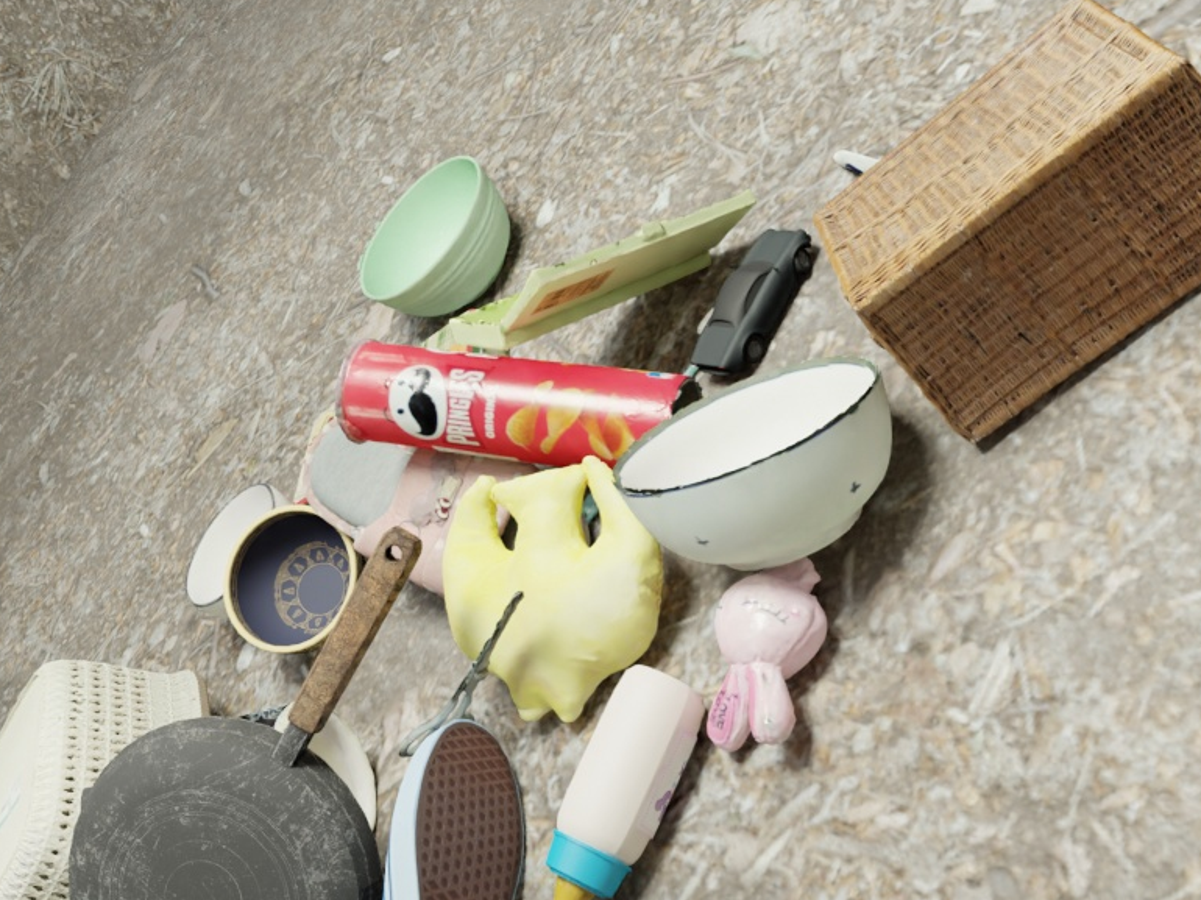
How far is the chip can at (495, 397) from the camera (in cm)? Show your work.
Opposite edges: (347, 360), (696, 397)
Real size parallel to the image plane ~ 22.8 cm
Apparent size = sqrt((696 - 347)**2 + (397 - 360)**2) = 351 px
Focal length ~ 1430 px
Depth = focal length * real size / apparent size = 1430 * 22.8 / 351 = 92.9 cm
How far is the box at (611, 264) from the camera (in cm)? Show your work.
Opposite edges: (425, 345), (750, 208)
Real size parallel to the image plane ~ 23.7 cm
Apparent size = sqrt((750 - 425)**2 + (345 - 208)**2) = 353 px
Depth = focal length * real size / apparent size = 1430 * 23.7 / 353 = 96.0 cm
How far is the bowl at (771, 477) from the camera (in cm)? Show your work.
Opposite edges: (627, 503), (892, 413)
Real size parallel to the image plane ~ 15.1 cm
Apparent size = sqrt((892 - 627)**2 + (503 - 413)**2) = 280 px
Depth = focal length * real size / apparent size = 1430 * 15.1 / 280 = 77.1 cm
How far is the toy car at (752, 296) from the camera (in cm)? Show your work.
Opposite edges: (795, 230), (712, 375)
Real size parallel to the image plane ~ 10.8 cm
Apparent size = sqrt((795 - 712)**2 + (375 - 230)**2) = 167 px
Depth = focal length * real size / apparent size = 1430 * 10.8 / 167 = 92.5 cm
